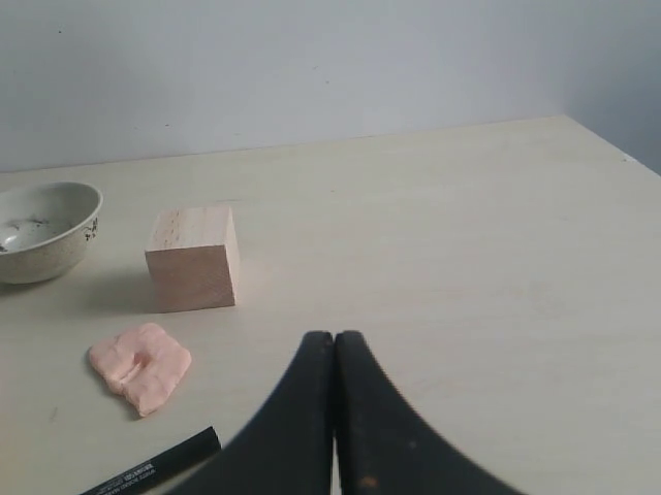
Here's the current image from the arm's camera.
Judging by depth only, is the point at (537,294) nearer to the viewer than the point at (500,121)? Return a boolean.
true
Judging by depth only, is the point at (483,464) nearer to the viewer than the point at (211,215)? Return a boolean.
true
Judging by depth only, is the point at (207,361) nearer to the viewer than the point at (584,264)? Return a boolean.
true
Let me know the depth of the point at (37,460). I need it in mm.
305 millimetres
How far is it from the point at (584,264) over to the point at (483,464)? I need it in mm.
222 millimetres
